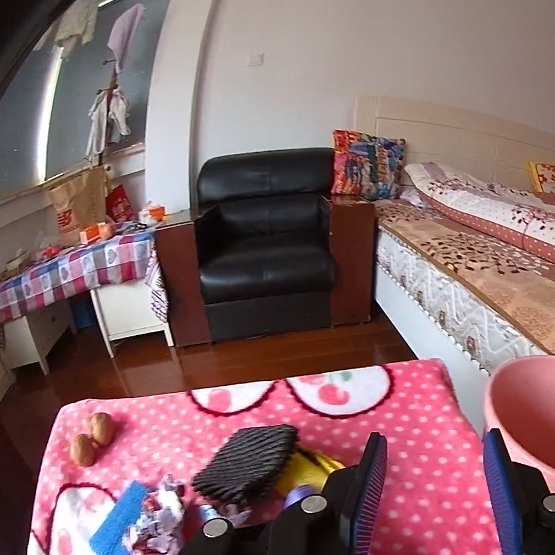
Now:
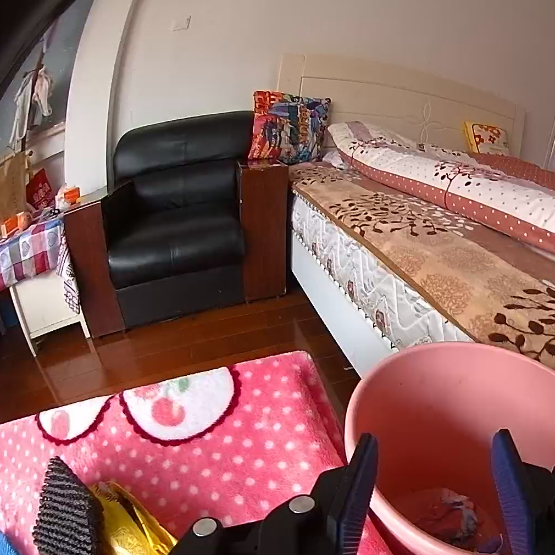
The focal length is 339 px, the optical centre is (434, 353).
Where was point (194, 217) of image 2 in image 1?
[284, 245]
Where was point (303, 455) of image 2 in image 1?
[451, 425]
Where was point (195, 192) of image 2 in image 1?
[281, 221]
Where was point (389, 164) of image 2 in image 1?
[468, 206]
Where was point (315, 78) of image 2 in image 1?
[389, 119]
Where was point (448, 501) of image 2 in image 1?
hidden
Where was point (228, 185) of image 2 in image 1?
[312, 217]
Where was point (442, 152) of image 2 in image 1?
[511, 193]
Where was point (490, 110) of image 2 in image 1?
[551, 150]
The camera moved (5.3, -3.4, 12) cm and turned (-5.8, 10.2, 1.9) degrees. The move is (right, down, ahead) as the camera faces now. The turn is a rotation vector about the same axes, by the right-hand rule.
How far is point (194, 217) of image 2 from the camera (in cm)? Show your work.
Match in image 1: (284, 245)
Lens distortion: too large to triangulate
Estimated depth ≈ 97.4 cm
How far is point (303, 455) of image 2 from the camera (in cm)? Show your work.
Match in image 1: (451, 425)
Lens distortion: too large to triangulate
Estimated depth ≈ 22.4 cm
